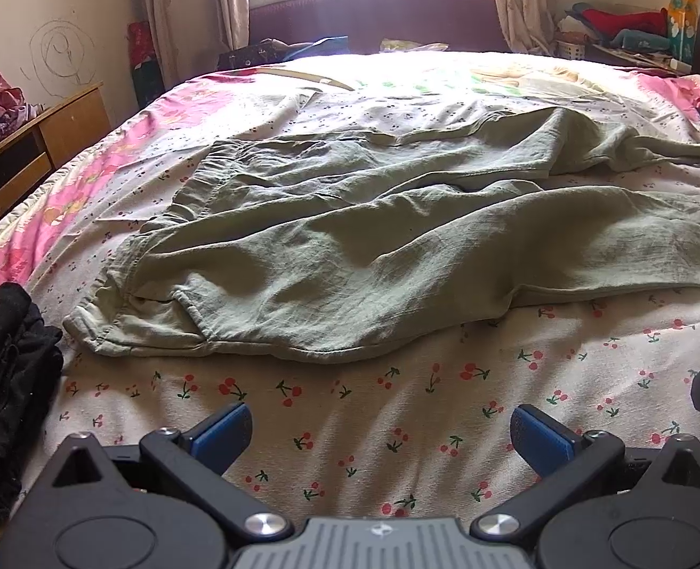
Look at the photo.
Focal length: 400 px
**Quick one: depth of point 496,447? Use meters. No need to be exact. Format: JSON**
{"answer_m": 0.19}

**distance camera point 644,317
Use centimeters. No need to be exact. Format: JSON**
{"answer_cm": 22}

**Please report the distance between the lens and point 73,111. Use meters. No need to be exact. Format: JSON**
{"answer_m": 1.08}

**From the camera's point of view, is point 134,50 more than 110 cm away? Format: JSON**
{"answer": true}

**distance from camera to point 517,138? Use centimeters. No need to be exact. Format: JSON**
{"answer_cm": 43}

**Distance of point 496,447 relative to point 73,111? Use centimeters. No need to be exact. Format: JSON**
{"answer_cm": 159}

